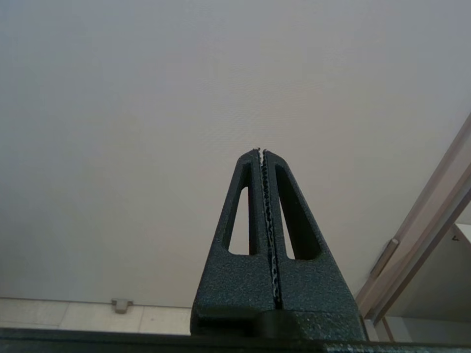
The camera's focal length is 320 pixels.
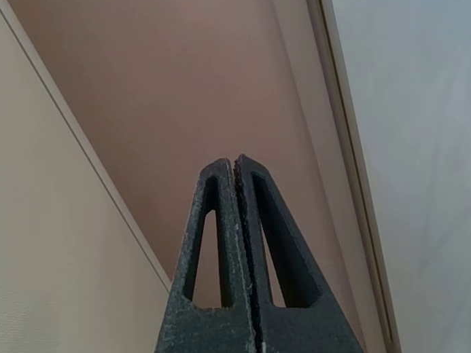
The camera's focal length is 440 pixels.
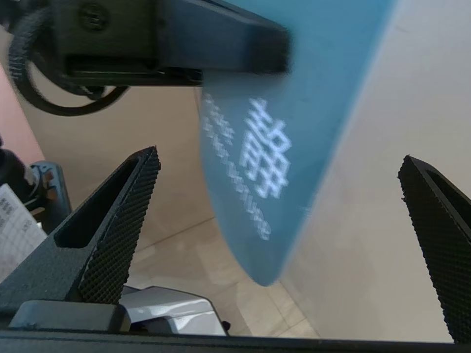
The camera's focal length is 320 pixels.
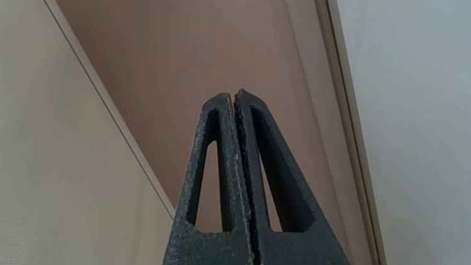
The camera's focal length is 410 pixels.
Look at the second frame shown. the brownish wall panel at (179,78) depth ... 54.1 cm
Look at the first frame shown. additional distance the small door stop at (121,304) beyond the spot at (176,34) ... 32.1 cm
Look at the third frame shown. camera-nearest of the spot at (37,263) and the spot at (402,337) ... The spot at (37,263)
